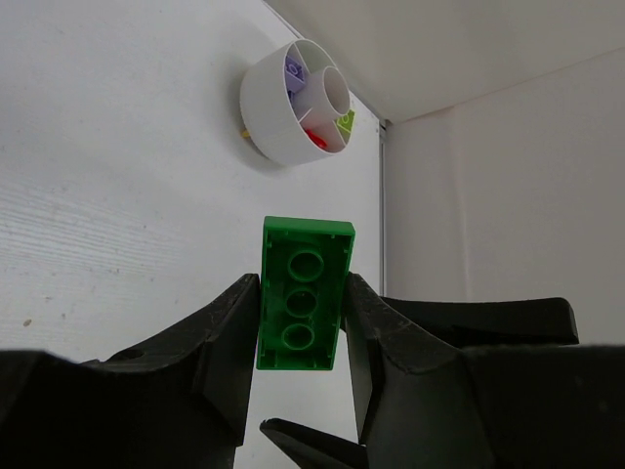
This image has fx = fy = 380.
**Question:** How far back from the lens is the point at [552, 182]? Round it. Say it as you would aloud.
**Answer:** sixty-nine centimetres

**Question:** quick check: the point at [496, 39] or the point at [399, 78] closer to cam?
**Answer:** the point at [496, 39]

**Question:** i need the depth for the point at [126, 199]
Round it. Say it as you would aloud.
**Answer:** thirty-six centimetres

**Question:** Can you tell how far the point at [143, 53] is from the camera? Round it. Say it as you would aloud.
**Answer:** forty centimetres

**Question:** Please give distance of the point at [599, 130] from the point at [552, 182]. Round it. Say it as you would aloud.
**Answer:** eleven centimetres

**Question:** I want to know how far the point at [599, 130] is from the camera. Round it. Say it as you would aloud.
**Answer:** sixty-six centimetres

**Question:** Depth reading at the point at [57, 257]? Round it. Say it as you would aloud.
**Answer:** thirty-one centimetres

